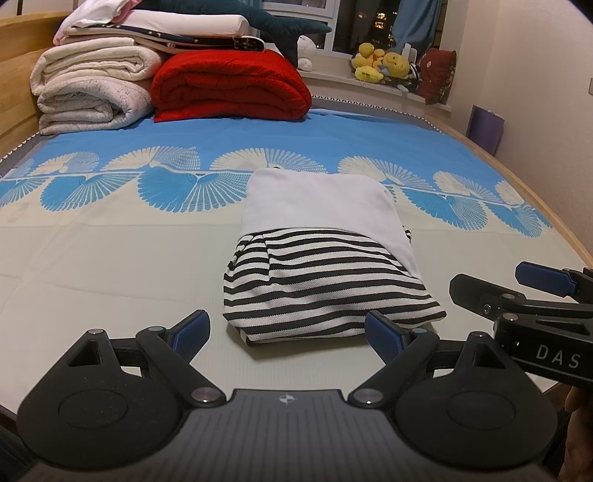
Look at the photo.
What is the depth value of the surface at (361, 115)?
The surface at (361, 115) sits about 106.8 cm away.

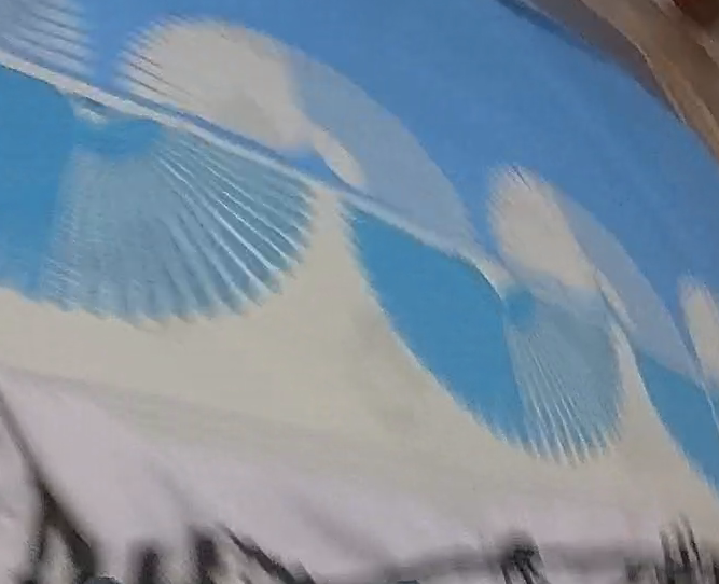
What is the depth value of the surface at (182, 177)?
The surface at (182, 177) sits about 40.5 cm away.

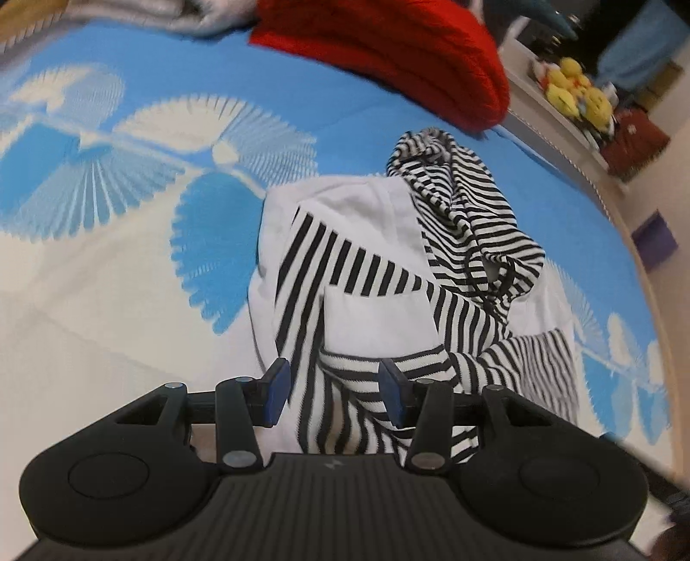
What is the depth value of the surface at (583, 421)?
The surface at (583, 421) sits about 37.9 cm away.

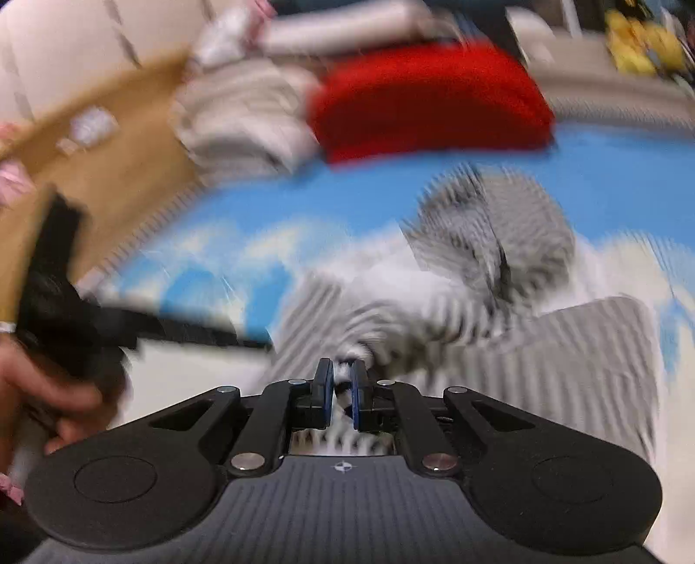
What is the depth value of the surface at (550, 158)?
The surface at (550, 158) sits about 50.6 cm away.

